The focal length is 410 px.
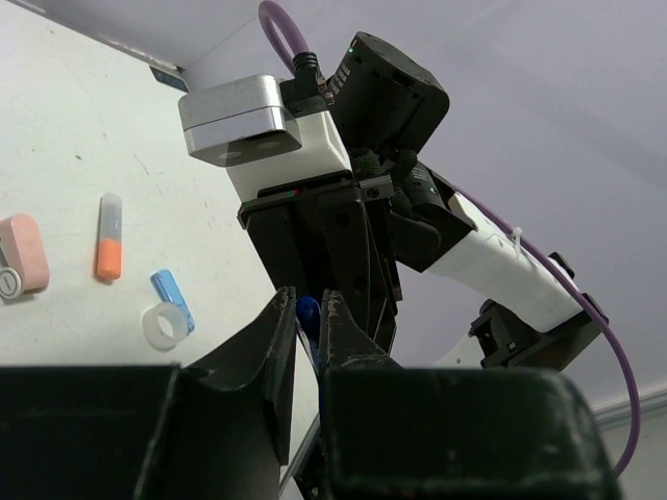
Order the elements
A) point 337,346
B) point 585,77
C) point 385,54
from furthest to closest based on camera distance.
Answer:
1. point 585,77
2. point 385,54
3. point 337,346

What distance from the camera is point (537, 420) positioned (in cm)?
3.2

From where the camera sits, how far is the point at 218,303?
59.7 cm

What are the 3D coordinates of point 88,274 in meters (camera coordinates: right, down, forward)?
(-0.246, 0.021, 0.420)

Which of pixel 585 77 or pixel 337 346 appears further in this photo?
pixel 585 77

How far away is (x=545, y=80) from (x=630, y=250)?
0.342 meters

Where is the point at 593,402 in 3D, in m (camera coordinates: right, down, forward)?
(0.520, 0.289, 0.786)

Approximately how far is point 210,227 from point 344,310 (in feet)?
1.946

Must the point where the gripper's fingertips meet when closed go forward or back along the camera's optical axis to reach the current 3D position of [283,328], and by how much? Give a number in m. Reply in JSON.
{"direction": "back", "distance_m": 0.046}

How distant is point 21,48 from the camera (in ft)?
1.578

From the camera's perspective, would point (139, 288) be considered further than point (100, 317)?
Yes

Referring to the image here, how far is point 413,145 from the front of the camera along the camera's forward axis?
27.0 cm

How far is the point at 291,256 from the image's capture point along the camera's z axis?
19.9 centimetres

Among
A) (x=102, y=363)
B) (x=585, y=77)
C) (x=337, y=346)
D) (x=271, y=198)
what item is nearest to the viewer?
(x=337, y=346)

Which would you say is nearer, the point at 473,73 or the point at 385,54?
the point at 385,54

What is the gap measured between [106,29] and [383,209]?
27.42 inches

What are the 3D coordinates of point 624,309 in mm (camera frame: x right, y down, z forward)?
(556, 104, 753)

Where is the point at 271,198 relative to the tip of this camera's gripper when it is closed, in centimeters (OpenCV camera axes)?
(-2.1, -4.4, 5.0)

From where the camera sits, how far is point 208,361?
3.27 inches

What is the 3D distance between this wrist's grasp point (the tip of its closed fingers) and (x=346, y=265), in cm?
5.2

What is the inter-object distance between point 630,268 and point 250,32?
0.874m

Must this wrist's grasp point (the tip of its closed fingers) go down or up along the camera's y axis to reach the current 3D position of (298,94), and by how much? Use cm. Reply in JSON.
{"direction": "up", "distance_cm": 8.2}

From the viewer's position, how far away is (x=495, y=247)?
338mm

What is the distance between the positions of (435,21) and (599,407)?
0.805m

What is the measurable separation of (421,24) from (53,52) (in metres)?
0.613

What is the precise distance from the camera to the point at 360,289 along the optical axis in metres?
0.202

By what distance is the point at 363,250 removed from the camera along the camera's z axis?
0.638 feet
